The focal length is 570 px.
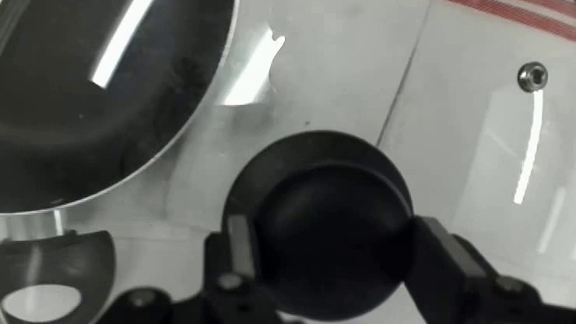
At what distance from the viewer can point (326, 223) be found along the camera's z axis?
170 mm

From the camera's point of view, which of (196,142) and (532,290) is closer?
(532,290)

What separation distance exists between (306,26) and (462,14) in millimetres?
110

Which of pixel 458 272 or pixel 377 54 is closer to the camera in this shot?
pixel 458 272

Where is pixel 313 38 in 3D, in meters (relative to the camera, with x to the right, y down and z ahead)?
(0.017, -0.085, 0.405)

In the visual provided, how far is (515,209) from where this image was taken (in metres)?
0.45

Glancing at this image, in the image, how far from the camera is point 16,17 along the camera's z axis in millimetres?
200

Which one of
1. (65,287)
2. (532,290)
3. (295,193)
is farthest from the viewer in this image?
(65,287)

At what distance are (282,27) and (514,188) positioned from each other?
8.35 inches

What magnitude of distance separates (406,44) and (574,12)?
0.391 feet

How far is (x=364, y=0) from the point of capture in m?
0.41

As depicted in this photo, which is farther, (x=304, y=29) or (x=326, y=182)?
(x=304, y=29)

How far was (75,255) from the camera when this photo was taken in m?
0.31

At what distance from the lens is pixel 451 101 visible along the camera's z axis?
1.408 feet

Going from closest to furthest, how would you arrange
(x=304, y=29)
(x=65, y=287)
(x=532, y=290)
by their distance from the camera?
(x=532, y=290)
(x=65, y=287)
(x=304, y=29)

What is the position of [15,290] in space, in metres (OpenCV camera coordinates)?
(-0.155, 0.073, 0.308)

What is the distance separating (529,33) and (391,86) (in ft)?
0.34

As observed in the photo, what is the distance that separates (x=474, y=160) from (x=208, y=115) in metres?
0.20

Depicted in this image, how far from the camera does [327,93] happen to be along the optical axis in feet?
1.36

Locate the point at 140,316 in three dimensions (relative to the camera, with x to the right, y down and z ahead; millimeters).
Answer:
(-29, 31, 109)

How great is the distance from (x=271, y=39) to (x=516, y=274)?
26.3cm

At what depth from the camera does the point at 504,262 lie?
1.504 feet

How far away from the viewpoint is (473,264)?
0.14 m
